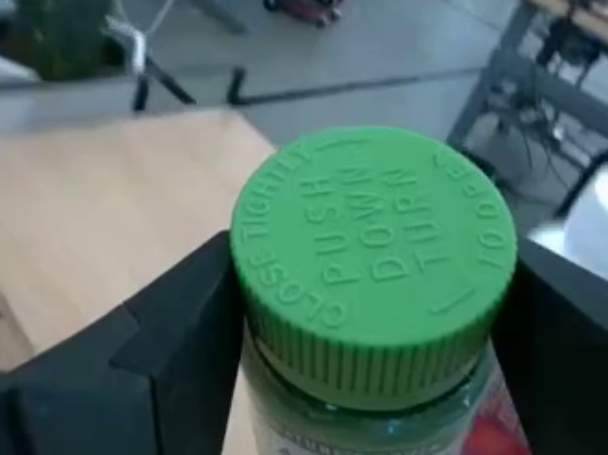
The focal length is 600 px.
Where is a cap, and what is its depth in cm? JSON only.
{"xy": [375, 230], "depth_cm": 8.8}
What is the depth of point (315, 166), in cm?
9.9
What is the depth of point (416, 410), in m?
0.086
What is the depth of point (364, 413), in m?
0.086
